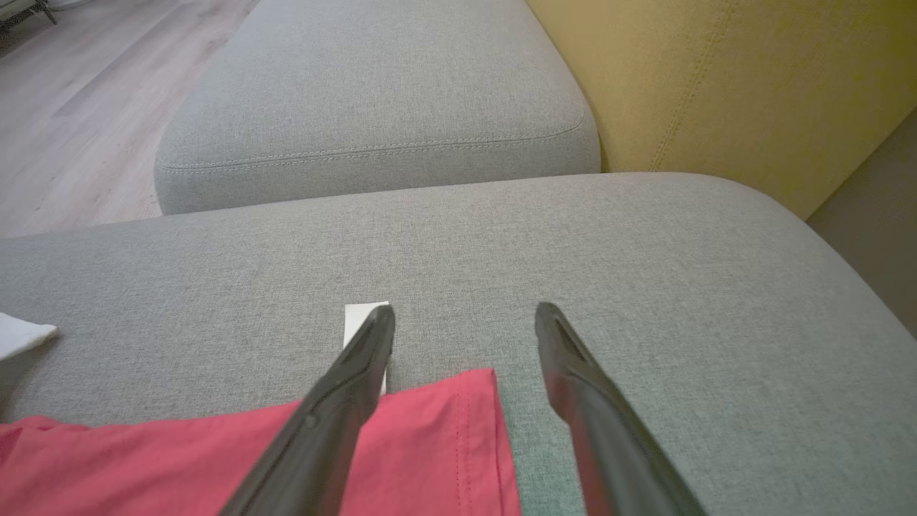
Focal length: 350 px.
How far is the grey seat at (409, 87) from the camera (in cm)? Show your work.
Actual span ≈ 50.2 cm
Edge pixels: (179, 110), (569, 72)
Span in the image = √((569 − 179)² + (110 − 72)²) = 392 px
Depth = focal length × actual span ÷ span in the image = 350 × 50.2 ÷ 392 = 44.8 cm
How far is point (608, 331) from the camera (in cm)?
20.0
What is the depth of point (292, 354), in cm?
19.0
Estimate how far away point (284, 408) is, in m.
0.167
